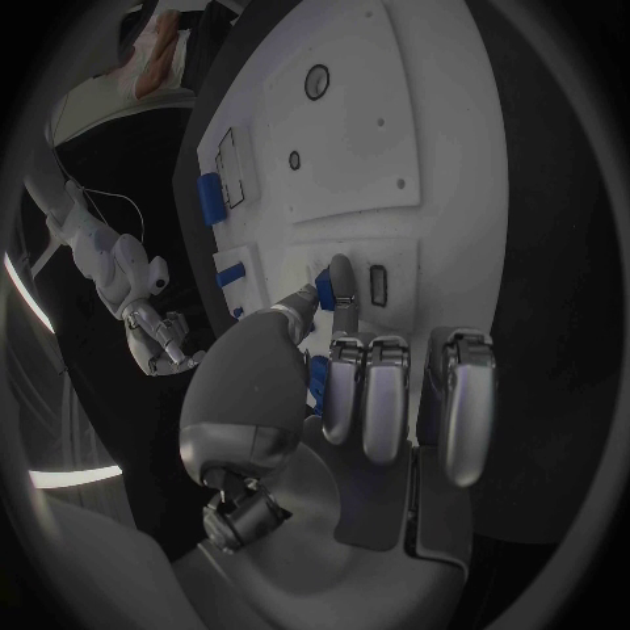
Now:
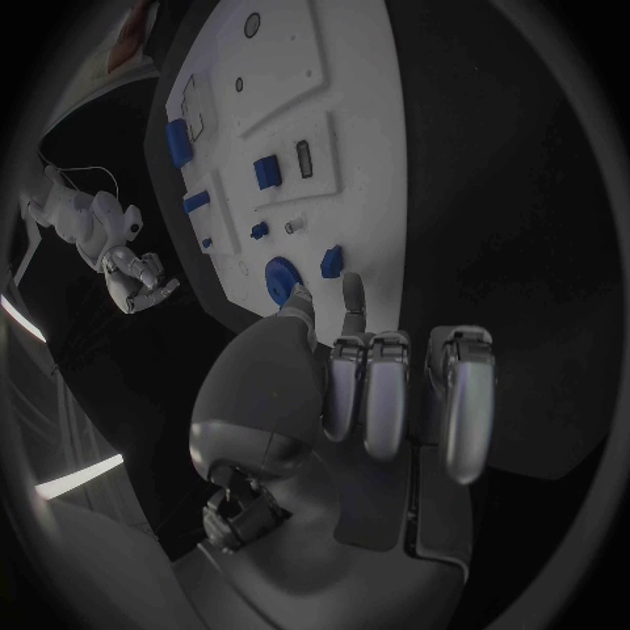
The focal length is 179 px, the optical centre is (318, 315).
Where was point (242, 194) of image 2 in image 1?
[286, 282]
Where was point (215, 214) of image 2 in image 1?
[251, 288]
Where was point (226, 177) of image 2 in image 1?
[267, 257]
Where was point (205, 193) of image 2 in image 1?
[240, 265]
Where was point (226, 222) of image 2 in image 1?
[264, 303]
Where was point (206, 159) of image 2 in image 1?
[243, 227]
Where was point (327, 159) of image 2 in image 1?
[407, 296]
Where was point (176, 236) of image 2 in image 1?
[201, 281]
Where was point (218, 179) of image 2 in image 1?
[257, 255]
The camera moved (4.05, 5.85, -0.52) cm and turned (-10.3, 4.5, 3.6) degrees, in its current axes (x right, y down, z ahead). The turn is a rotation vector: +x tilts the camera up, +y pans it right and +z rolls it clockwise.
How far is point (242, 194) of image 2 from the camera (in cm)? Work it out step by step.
Same point in image 1: (286, 282)
Lens distortion: too large to triangulate
Estimated depth: about 19.1 cm
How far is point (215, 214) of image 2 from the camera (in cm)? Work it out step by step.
Same point in image 1: (251, 288)
Lens distortion: too large to triangulate
Estimated depth: about 22.2 cm
